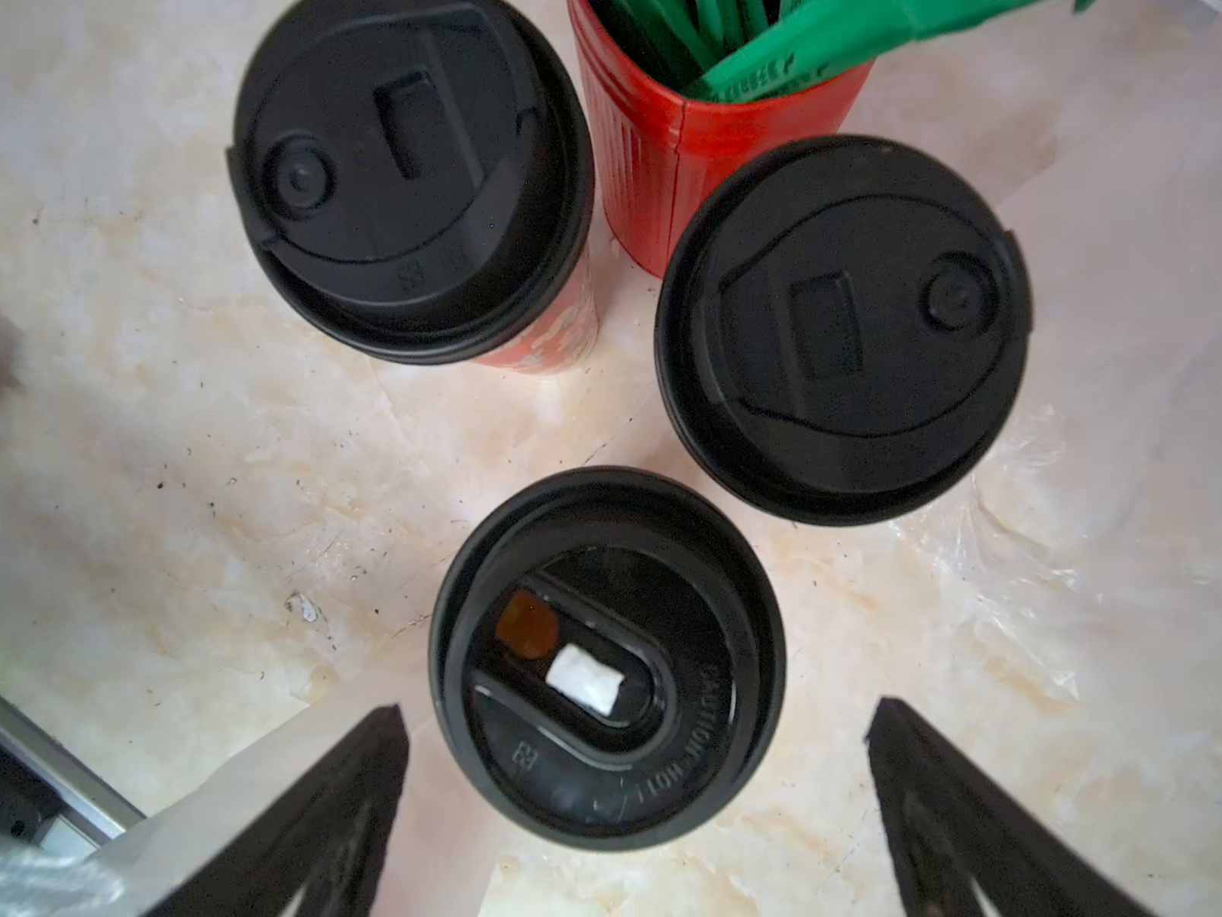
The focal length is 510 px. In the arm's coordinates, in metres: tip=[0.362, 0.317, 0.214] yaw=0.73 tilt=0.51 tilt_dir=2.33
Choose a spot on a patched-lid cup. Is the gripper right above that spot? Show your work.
Patched-lid cup: at (606, 658)
Going straight down, the gripper lands at: (631, 693)
Error right in the image ≈ -0.005 m
Error up in the image ≈ 0.007 m
Image right, in the arm's axes = (cos(yaw), sin(yaw)) = (cos(0.73), sin(0.73)) = (0.745, 0.667)
Image up, in the arm's axes = (-sin(yaw), cos(yaw)) = (-0.667, 0.745)
Move = error right × image right + error up × image up = -0.005 × (0.745, 0.667) + 0.007 × (-0.667, 0.745) = (-0.008, 0.002) m
Goal = tip + move = (0.362, 0.317) + (-0.008, 0.002) = (0.354, 0.319) m
Length of the move = √((-0.008)² + 0.002²) = 0.008 m
Lined up (within 0.02 m)? 0.008 < 0.02, so yes
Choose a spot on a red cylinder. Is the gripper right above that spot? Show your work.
Red cylinder: at (650, 158)
Going straight down, the gripper lands at: (631, 693)
Error right in the image ≈ 0.005 m
Error up in the image ≈ 0.148 m
Image right, in the arm's axes = (cos(yaw), sin(yaw)) = (cos(0.73), sin(0.73)) = (0.745, 0.667)
Image up, in the arm's axes = (-sin(yaw), cos(yaw)) = (-0.667, 0.745)
Move = error right × image right + error up × image up = 0.005 × (0.745, 0.667) + 0.148 × (-0.667, 0.745) = (-0.095, 0.114) m
Goal = tip + move = (0.362, 0.317) + (-0.095, 0.114) = (0.267, 0.431) m
Length of the move = √((-0.095)² + 0.114²) = 0.148 m
Lined up (within 0.02 m)? 0.148 ≥ 0.02, so no
